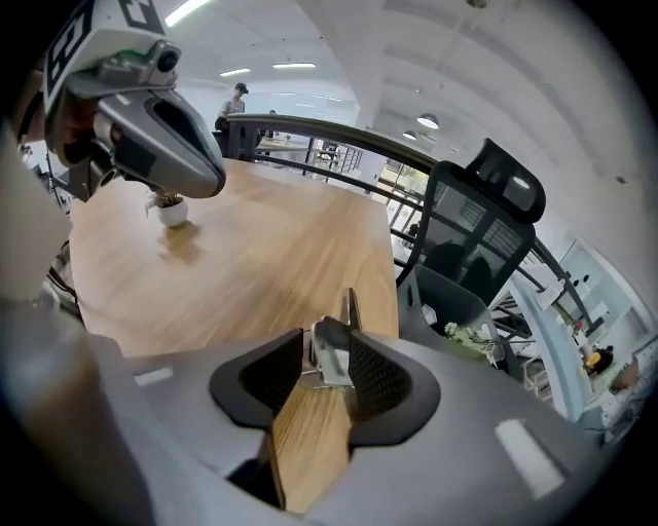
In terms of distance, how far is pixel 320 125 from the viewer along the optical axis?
1.941 feet

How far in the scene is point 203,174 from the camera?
8.4cm

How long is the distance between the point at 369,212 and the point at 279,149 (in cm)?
124.4

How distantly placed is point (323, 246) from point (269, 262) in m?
0.111

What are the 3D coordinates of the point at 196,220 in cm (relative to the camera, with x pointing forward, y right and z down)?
(25.3, -26.0, -7.5)

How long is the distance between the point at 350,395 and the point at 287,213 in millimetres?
362

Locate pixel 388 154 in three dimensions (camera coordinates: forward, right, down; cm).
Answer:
(59.2, 27.2, -46.1)

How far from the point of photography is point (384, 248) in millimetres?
357

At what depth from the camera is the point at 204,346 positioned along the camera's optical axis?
116mm

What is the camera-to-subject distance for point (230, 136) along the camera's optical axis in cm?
74.2

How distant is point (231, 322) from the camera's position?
0.477 feet

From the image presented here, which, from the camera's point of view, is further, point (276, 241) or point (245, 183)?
point (245, 183)

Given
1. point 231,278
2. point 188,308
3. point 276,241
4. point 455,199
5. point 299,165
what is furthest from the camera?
point 299,165

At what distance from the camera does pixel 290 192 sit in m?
0.474

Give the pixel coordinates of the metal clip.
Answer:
(332, 358)

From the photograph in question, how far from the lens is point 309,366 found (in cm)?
13.1

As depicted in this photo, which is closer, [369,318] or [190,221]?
[369,318]

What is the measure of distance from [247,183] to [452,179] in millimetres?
669
